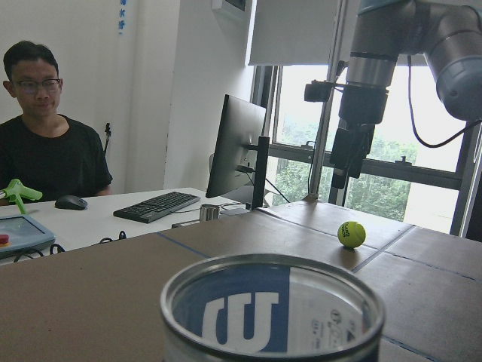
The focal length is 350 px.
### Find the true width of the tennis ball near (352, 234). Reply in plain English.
About 6.6 centimeters, judging by the image.

